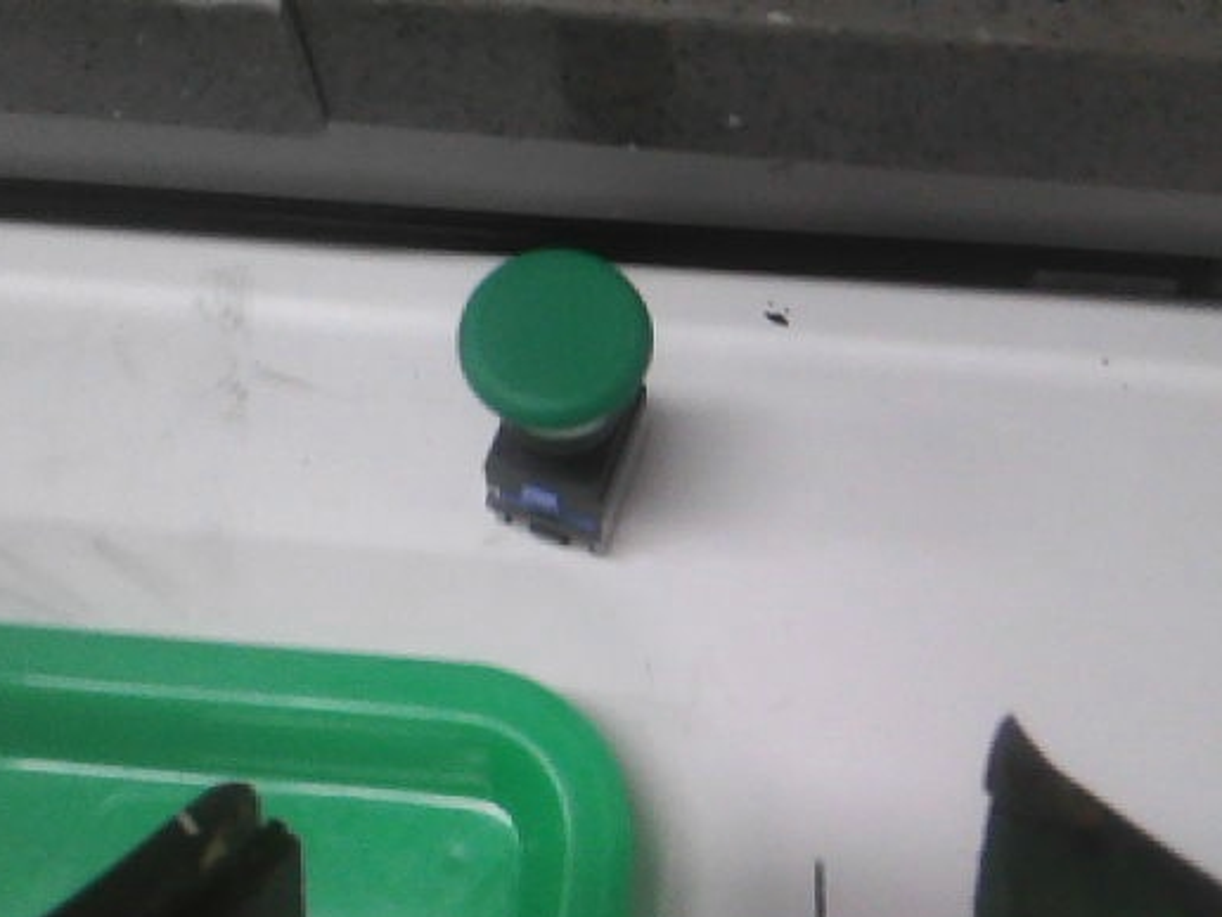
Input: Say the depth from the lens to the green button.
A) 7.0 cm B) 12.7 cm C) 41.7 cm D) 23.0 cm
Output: D
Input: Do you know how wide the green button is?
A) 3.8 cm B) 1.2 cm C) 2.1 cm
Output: A
